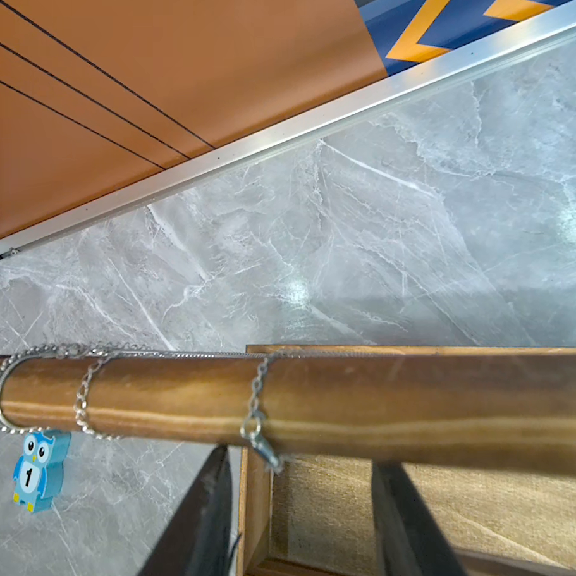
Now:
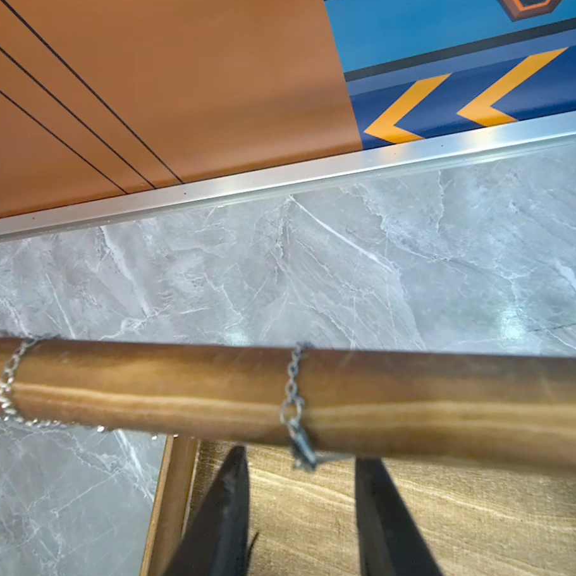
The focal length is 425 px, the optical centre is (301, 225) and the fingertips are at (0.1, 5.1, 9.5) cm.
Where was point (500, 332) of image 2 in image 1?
[556, 238]
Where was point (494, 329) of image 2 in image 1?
[549, 236]
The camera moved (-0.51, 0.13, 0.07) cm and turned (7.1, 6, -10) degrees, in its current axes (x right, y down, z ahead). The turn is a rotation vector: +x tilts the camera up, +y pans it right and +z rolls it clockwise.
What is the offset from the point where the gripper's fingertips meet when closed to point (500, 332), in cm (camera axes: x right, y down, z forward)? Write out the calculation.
In image 1: (556, 238)
Lens distortion: small
Without the rotation = (556, 238) rotated by (-7.1, -6, 10) degrees = (493, 328)
Disparity in x = 493 - 500 = -7 px, too small to triangulate
Depth by eye ~ 30.1 cm
Right of the camera ~ 14.1 cm
Down from the camera ~ 7.1 cm
Offset = (right, down, depth) - fingertips = (14.1, 7.1, 30.1) - (0.1, 5.1, 9.5) = (14.0, 2.0, 20.6) cm
Between the fingers? no
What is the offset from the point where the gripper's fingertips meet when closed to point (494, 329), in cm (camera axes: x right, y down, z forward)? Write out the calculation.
In image 1: (549, 236)
Lens distortion: small
Without the rotation = (549, 236) rotated by (-7.1, -6, 10) degrees = (486, 325)
Disparity in x = 486 - 494 = -8 px, too small to triangulate
Depth by eye ~ 30.4 cm
Right of the camera ~ 13.8 cm
Down from the camera ~ 6.9 cm
Offset = (right, down, depth) - fingertips = (13.8, 6.9, 30.4) - (0.1, 5.1, 9.5) = (13.7, 1.8, 20.9) cm
Between the fingers? no
